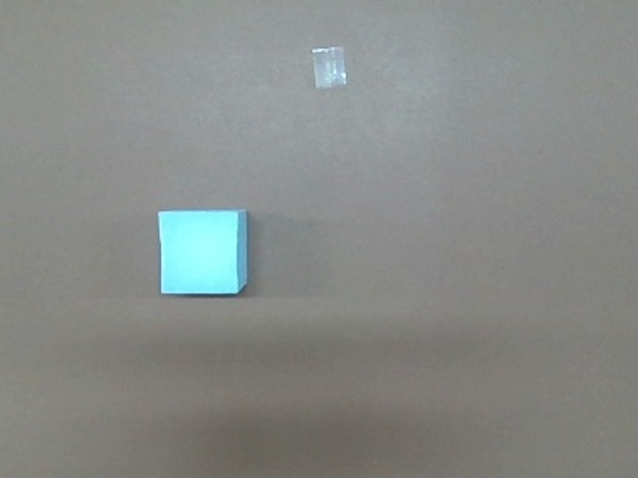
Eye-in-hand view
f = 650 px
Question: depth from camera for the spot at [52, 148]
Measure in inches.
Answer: I'd say 21 in.

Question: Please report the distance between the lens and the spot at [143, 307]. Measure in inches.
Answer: It's roughly 22 in from the lens.

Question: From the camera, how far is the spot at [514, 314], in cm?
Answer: Looks like 55 cm.

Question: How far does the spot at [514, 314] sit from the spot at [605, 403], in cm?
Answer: approx 11 cm

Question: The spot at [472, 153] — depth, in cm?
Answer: It's about 53 cm away.

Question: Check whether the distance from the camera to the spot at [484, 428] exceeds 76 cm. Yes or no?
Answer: No.

